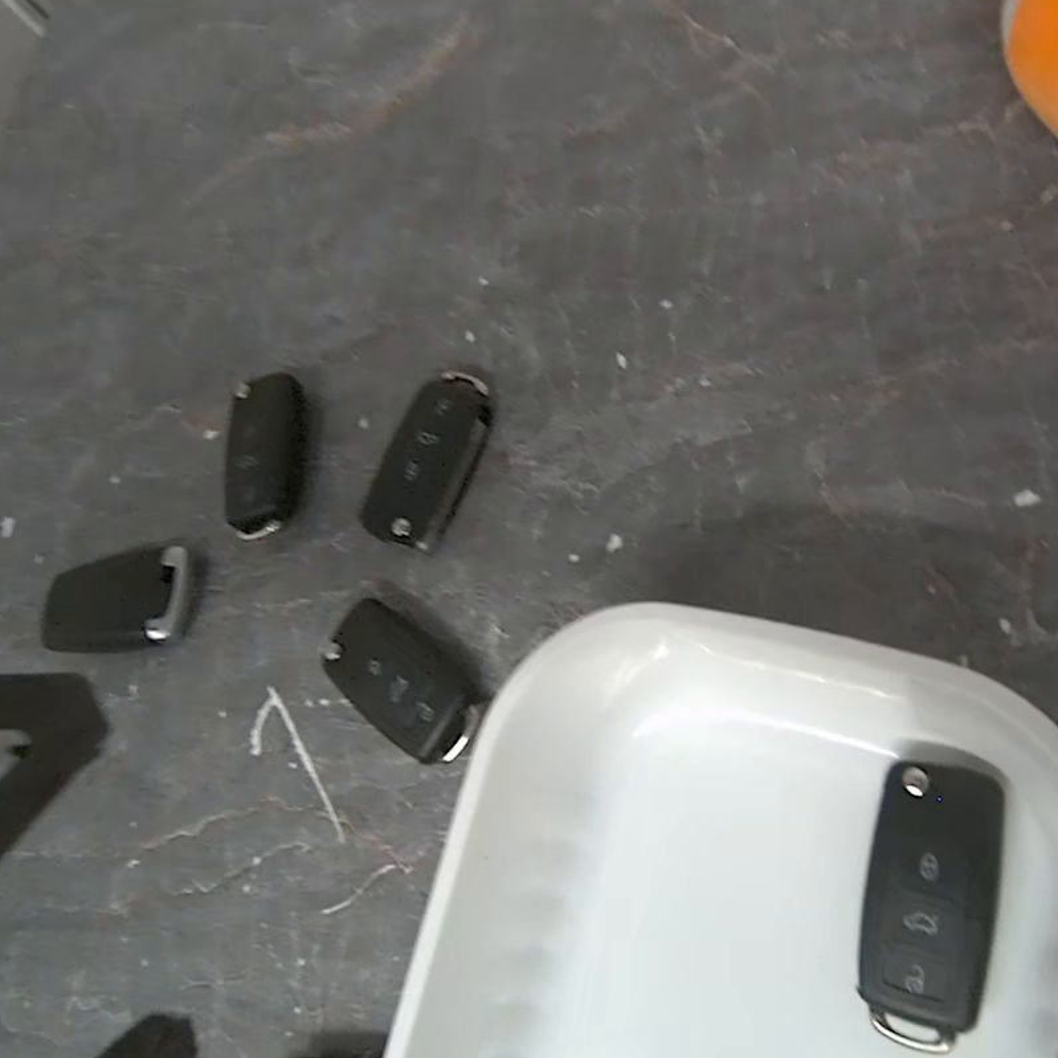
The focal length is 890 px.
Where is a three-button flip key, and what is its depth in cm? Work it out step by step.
Position in the image: (942, 821)
Endpoints: (865, 899), (995, 916)
Span in the image = sqrt((995 - 865)^2 + (916 - 899)^2) = 131 px
True span: about 3.3 cm
Depth = focal length * true span / span in the image = 890 * 3.3 / 131 = 22.4 cm
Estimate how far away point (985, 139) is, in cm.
31.3
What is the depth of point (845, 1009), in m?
0.25
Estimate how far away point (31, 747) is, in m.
0.18
